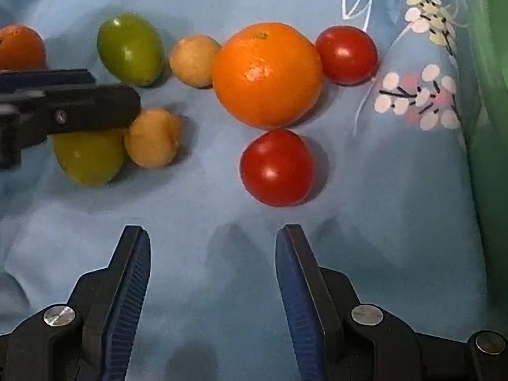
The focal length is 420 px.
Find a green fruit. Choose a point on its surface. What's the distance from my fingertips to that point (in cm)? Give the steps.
Where the fingertips would meet: pixel (219, 243), depth ~ 12.9 cm
Green fruit: pixel (129, 46), depth ~ 20.8 cm
Ahead = object depth - fingertip depth = 20.8 - 12.9 = 7.9 cm
Right of the fingertips ~ -4.5 cm
Down from the fingertips ~ -7.8 cm
Straight-line distance = sqrt(ahead**2 + right**2 + down**2) = sqrt(7.9**2 + (-4.5)**2 + (-7.8)**2) = 12.0 cm
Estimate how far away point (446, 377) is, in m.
0.06
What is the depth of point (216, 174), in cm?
17.9
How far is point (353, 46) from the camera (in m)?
0.17
